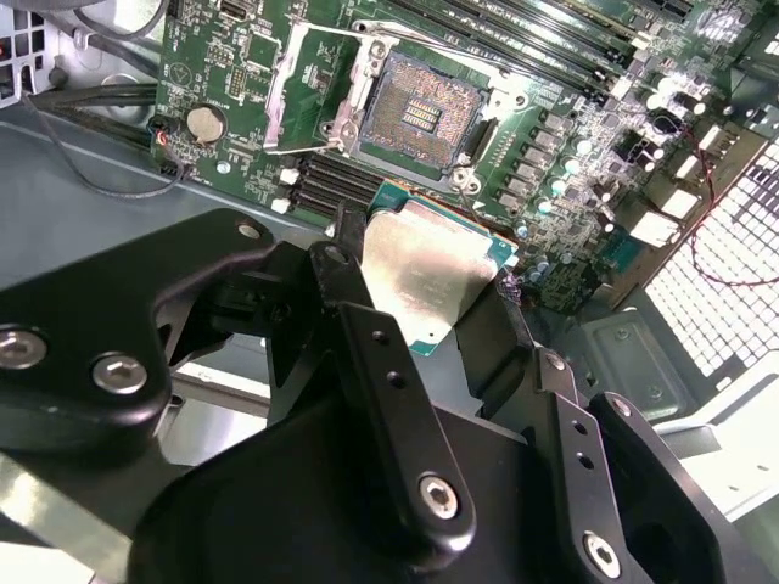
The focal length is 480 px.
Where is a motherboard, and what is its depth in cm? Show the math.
Position in the image: (553, 121)
Edge pixels: (179, 156), (722, 156)
Size in pixels = 722 - 179 = 543 px
True size ≈ 31.4 cm
Distance from the camera = focal length · true size / size in pixels = 480 · 31.4 / 543 = 27.8 cm
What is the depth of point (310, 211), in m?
0.31
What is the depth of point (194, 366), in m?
0.19
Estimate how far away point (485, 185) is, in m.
0.30
